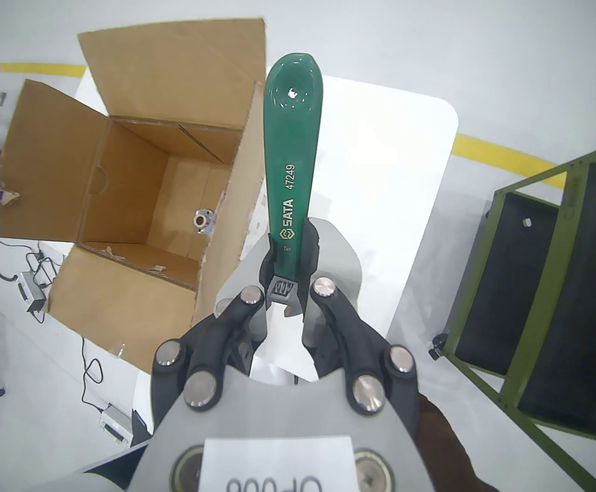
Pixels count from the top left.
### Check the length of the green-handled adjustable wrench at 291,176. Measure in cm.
Judging from the image, the green-handled adjustable wrench at 291,176 is about 12.2 cm long.

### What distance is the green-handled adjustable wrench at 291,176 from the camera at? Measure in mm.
The estimated depth of the green-handled adjustable wrench at 291,176 from the camera is 93 mm.

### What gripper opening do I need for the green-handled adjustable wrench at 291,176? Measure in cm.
In reality, the green-handled adjustable wrench at 291,176 is 2.0 cm wide.

